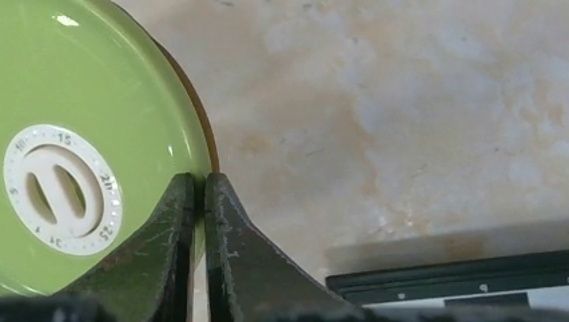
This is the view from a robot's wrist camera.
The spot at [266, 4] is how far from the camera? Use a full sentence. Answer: The picture puts the spot at [266, 4] at a depth of 28.0 cm.
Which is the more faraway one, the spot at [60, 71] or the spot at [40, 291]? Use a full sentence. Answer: Depth comparison of the spot at [60, 71] and the spot at [40, 291]: the farther is the spot at [40, 291].
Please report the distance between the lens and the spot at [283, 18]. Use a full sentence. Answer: The range from the camera to the spot at [283, 18] is 28.0 cm.
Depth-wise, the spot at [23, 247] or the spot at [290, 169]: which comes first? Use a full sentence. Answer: Out of the spot at [23, 247] and the spot at [290, 169], closest to the camera is the spot at [23, 247].
